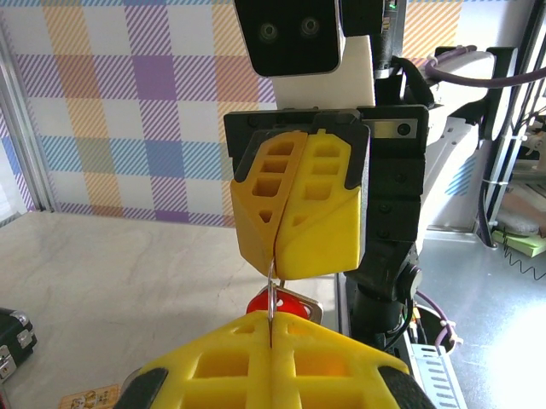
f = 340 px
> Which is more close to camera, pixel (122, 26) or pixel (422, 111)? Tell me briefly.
Comparing pixel (122, 26) and pixel (422, 111), the smaller distance from the camera belongs to pixel (422, 111).
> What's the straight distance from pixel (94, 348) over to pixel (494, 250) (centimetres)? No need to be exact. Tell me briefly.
The actual distance between pixel (94, 348) and pixel (494, 250) is close to 70 cm.
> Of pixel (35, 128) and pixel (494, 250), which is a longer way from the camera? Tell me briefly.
Of the two, pixel (35, 128) and pixel (494, 250), the farther is pixel (35, 128).
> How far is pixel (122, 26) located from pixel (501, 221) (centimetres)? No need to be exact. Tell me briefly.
The actual distance between pixel (122, 26) and pixel (501, 221) is close to 85 cm.
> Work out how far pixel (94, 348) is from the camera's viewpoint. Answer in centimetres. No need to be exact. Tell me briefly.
The camera is separated from pixel (94, 348) by 43 cm.
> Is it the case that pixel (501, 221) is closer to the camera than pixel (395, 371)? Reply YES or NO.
NO
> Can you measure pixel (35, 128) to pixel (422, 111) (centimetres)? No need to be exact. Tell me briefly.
The estimated distance from pixel (422, 111) to pixel (35, 128) is 90 cm.
